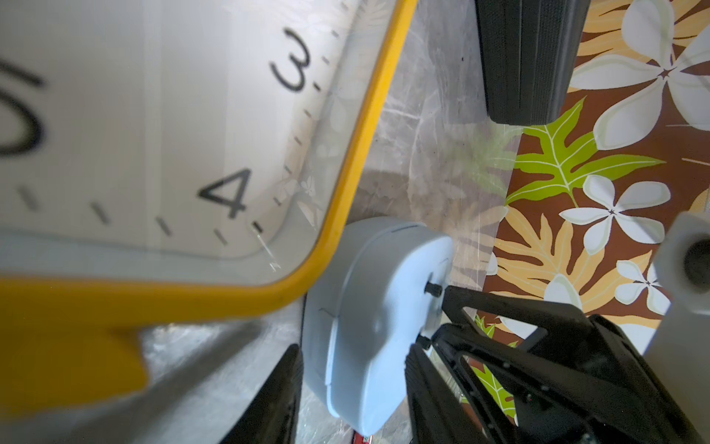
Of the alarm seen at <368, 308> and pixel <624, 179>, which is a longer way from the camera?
pixel <624, 179>

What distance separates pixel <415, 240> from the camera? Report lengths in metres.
0.115

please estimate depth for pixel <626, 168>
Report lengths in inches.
18.3

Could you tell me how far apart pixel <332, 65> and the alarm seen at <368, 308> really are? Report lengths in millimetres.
77

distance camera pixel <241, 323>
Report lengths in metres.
0.092

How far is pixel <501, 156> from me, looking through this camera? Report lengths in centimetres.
40.1

